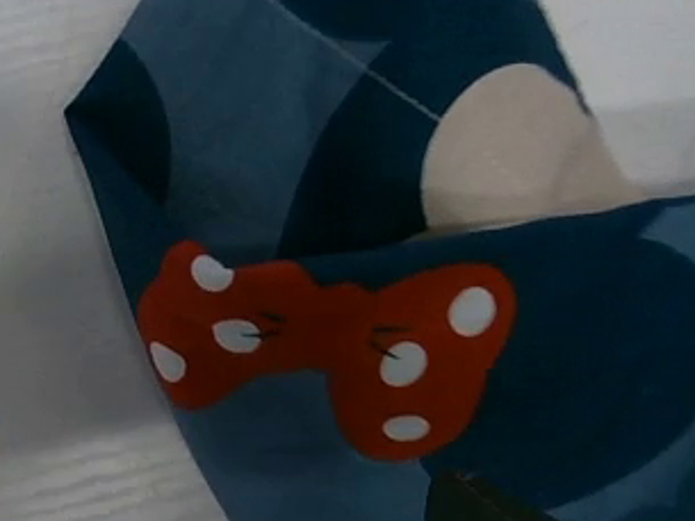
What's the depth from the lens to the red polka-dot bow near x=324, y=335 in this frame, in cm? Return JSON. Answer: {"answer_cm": 19.0}
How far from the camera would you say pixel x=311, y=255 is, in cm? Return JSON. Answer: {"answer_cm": 20.4}
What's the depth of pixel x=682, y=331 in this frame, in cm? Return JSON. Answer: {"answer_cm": 21.7}
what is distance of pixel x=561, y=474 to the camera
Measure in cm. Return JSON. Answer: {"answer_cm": 21.3}
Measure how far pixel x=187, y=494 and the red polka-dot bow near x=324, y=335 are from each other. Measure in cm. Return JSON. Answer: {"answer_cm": 5.0}
